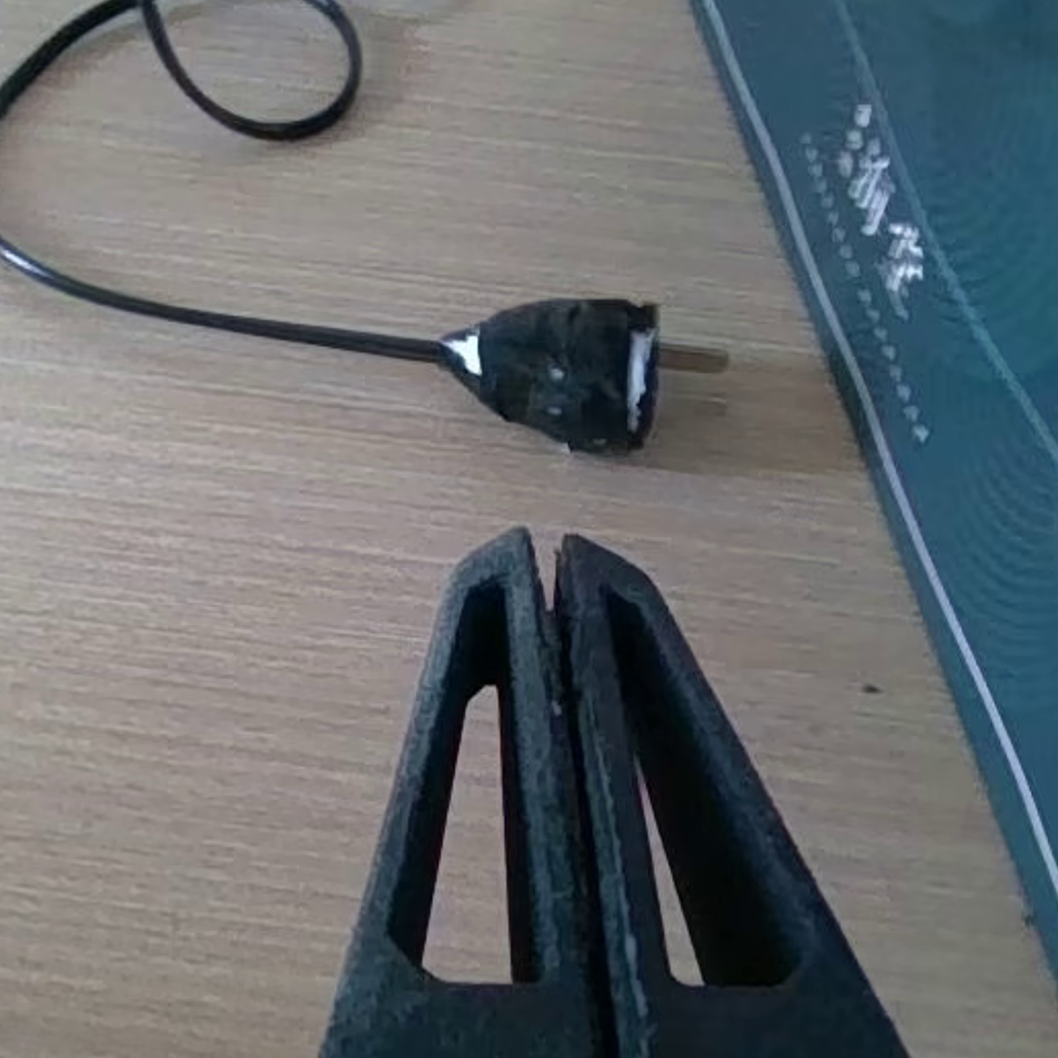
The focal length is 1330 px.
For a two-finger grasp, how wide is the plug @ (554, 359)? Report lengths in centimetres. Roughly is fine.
3 cm.
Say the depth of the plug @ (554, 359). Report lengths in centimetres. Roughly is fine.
31 cm.
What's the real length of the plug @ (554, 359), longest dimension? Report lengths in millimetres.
47 mm.
